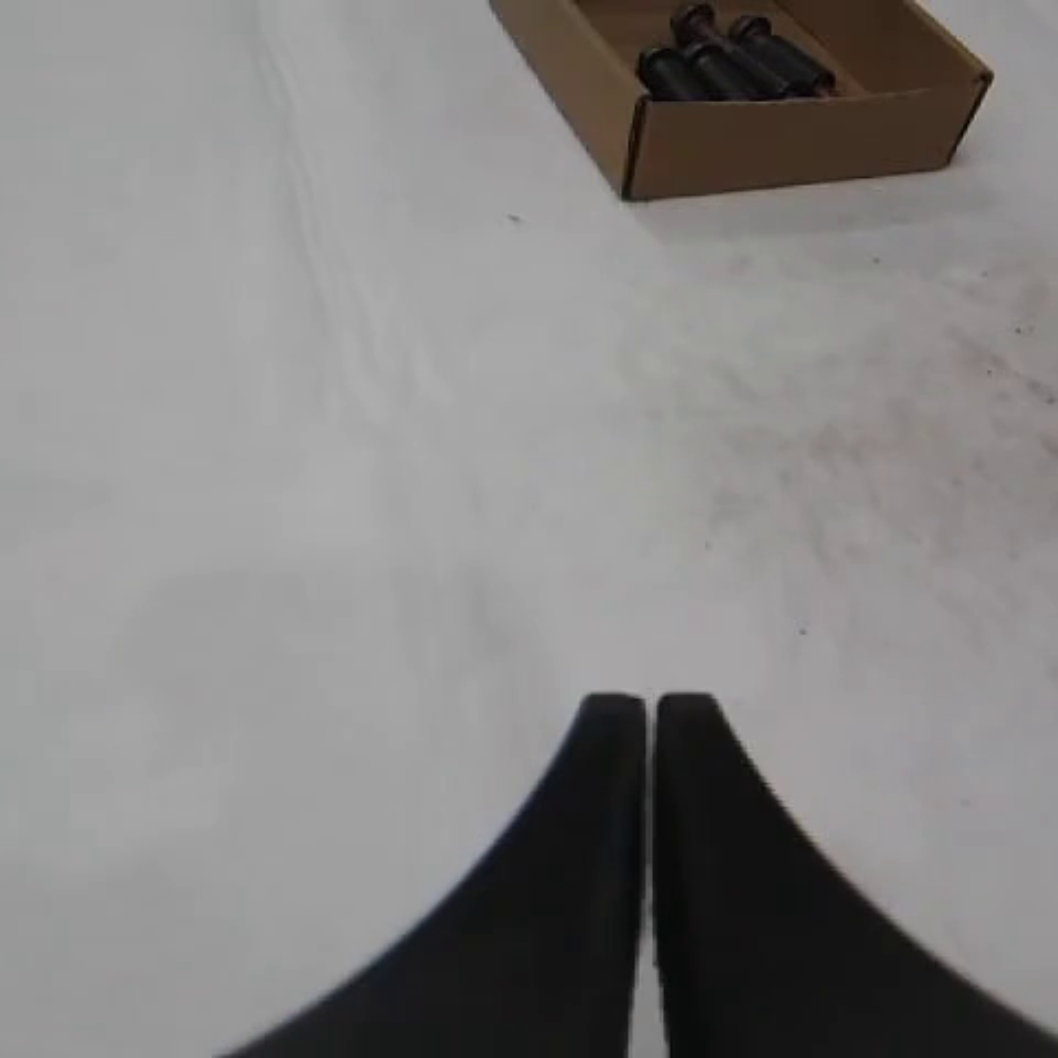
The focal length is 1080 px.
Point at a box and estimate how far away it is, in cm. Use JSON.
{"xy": [801, 137], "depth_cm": 39.8}
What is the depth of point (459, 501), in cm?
27.7
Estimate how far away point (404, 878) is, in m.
0.210
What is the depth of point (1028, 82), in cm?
51.9
